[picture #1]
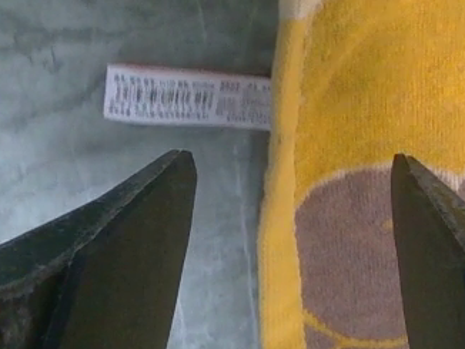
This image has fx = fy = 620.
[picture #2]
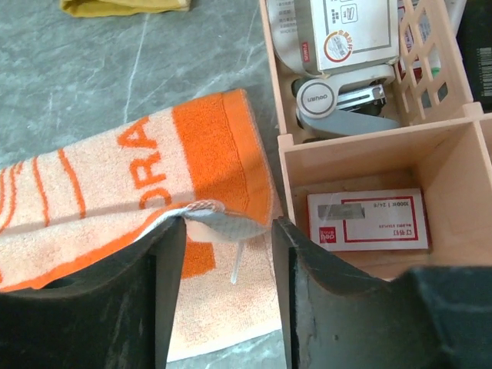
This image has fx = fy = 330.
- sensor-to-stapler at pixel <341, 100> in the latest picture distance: 22 cm
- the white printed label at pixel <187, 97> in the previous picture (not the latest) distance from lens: 18 cm
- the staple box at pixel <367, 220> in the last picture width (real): 4 cm
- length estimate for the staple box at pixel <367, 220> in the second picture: 7 cm
